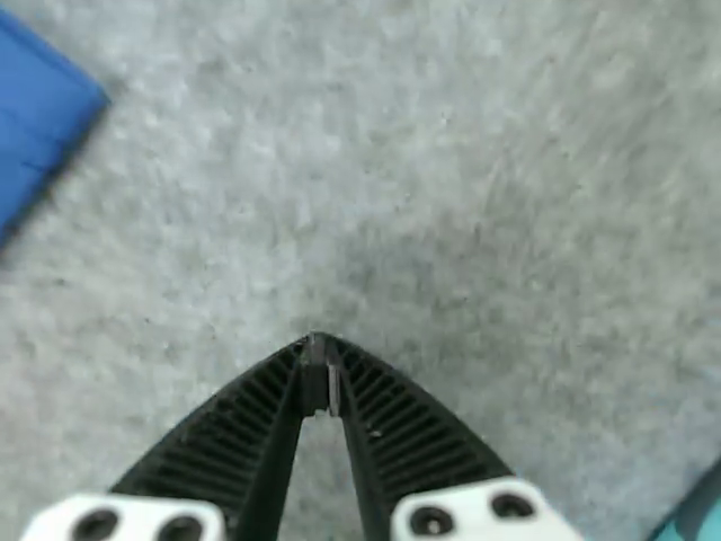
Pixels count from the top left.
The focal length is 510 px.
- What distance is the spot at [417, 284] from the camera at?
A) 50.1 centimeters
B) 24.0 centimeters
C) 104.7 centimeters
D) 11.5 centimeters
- D)
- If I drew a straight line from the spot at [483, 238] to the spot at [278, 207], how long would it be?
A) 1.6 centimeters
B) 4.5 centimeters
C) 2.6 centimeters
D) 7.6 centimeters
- B)
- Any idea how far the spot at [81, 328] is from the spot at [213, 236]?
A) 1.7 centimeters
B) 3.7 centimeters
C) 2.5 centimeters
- B)
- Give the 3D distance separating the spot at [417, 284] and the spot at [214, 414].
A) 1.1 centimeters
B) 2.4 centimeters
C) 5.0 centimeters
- C)
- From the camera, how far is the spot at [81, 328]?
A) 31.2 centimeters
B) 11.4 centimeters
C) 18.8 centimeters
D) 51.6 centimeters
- B)
